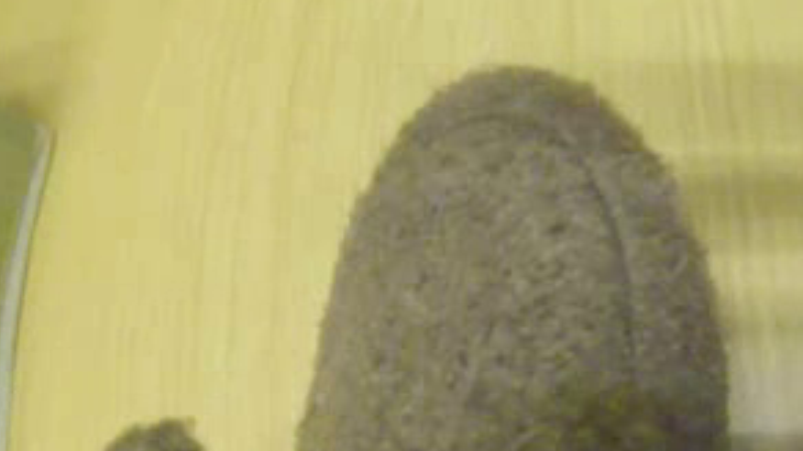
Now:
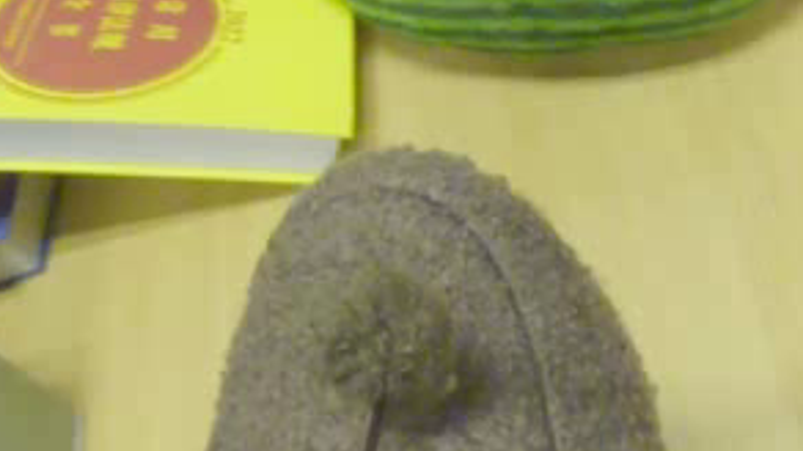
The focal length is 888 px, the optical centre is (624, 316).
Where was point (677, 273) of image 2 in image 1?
out of view
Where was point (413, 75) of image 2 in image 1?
out of view
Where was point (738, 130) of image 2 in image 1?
out of view
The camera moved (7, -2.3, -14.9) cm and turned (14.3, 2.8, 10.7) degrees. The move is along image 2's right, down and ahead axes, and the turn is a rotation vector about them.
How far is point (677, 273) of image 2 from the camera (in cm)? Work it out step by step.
Same point in image 1: out of view, so can't triangulate
Depth by eye ≈ 38.1 cm
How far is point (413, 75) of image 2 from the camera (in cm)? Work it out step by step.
Same point in image 1: out of view, so can't triangulate
Depth by eye ≈ 47.0 cm
